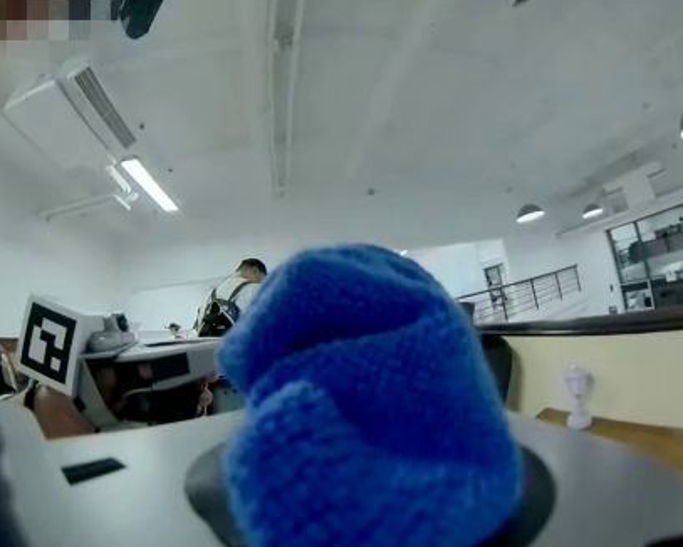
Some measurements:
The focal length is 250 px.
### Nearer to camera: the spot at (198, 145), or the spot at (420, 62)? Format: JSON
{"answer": "spot at (420, 62)"}

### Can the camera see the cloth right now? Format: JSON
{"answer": true}

